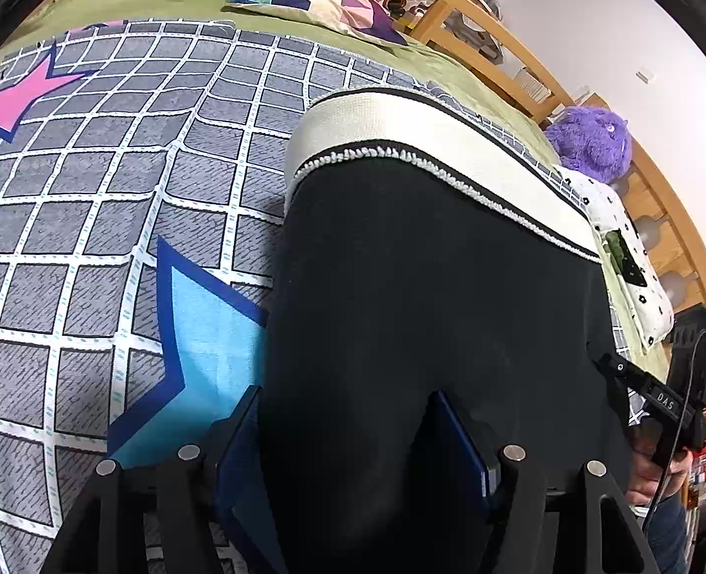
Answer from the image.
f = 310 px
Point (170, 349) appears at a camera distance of 10.2 cm.
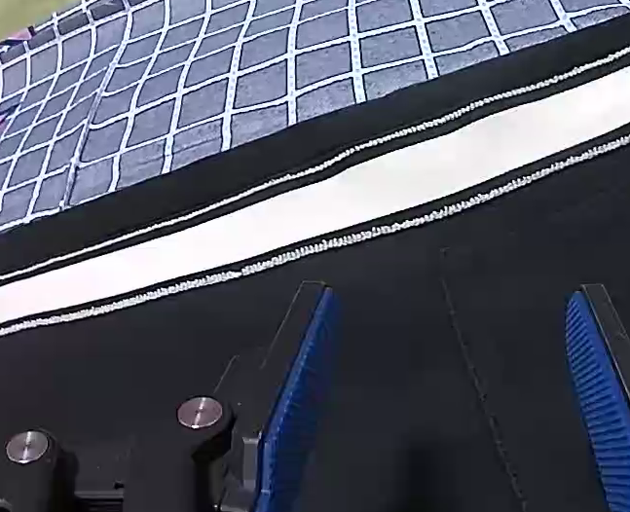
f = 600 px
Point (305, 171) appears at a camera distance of 28.0 cm.
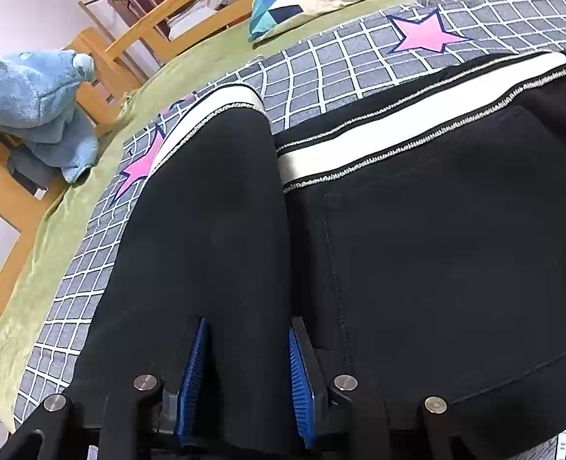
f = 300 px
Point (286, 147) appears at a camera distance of 24.9 cm.
